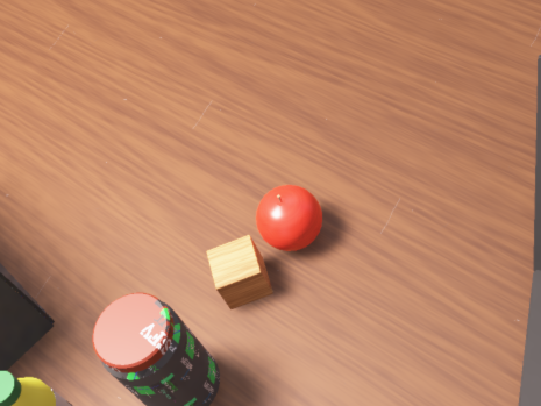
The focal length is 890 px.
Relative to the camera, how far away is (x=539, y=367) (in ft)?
2.55

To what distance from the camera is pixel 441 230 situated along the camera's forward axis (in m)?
0.90

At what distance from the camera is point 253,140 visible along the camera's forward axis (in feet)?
3.38

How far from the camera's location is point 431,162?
0.94 meters

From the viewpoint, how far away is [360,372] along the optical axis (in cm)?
83.6

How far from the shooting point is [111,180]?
105.5 centimetres

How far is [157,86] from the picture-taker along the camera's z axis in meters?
1.12

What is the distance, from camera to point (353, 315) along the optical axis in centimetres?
87.1

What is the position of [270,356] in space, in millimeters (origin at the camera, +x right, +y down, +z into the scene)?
(0, 150, 872)

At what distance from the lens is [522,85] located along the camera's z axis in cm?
96.4
